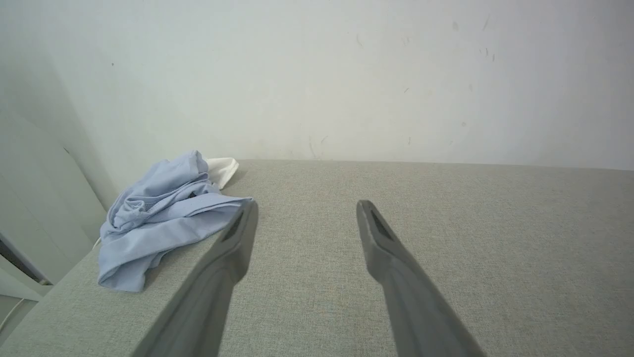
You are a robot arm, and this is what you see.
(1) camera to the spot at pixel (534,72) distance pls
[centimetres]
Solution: 52.3 centimetres.
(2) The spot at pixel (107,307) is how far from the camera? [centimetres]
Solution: 25.8 centimetres.
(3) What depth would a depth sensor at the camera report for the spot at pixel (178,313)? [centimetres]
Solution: 5.9 centimetres.
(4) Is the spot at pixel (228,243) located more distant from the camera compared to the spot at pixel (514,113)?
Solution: No.
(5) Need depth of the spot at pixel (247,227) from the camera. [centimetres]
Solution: 8.9 centimetres.
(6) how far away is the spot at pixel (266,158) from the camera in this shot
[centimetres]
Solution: 72.9 centimetres.
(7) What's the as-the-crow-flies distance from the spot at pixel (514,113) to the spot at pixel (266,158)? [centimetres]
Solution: 65.9 centimetres.
